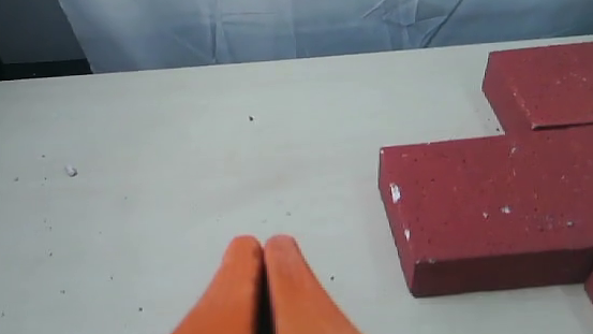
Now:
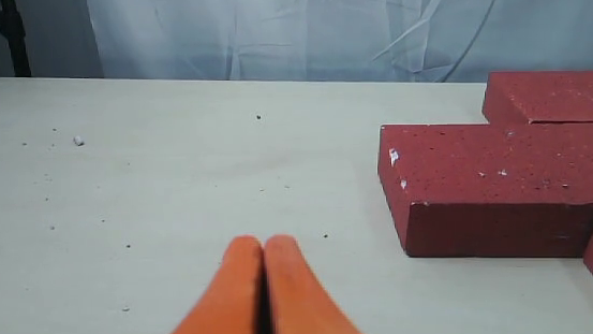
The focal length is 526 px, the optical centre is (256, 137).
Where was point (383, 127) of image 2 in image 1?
[382, 150]
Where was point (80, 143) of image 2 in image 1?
[73, 173]
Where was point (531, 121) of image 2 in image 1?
[534, 127]
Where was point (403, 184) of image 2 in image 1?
[407, 233]
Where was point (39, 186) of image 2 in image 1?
[41, 238]
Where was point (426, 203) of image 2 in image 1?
[430, 260]
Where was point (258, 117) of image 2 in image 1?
[251, 119]
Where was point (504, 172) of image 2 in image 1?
[507, 209]
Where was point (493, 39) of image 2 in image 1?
out of view
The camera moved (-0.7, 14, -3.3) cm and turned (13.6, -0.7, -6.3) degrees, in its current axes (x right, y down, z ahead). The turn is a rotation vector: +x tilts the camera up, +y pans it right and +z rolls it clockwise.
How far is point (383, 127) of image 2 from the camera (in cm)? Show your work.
Same point in image 1: (382, 150)
Lens distortion: small
With the camera's turn undone = (382, 150) rotated by (-13.6, 0.7, 6.3) degrees = (384, 293)
Shift in y = 293 - 127 = 166 px
Pixels from centre = 293 - 137 = 156 px
Depth = (focal length * move down - pixels from centre * move ahead) / shift = (526 * 14 - 156 * (-3.3)) / 166 = (7364 - (-514.8)) / 166 = 7878.8 / 166 = 47.5 cm
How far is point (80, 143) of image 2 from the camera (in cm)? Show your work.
Same point in image 1: (73, 173)
Lens distortion: small
With the camera's turn undone = (73, 173) rotated by (-13.6, 0.7, 6.3) degrees = (63, 281)
Shift in y = 281 - 143 = 138 px
Pixels from centre = 281 - 137 = 144 px
Depth = (focal length * move down - pixels from centre * move ahead) / shift = (526 * 14 - 144 * (-3.3)) / 138 = (7364 - (-475.2)) / 138 = 7839.2 / 138 = 56.8 cm
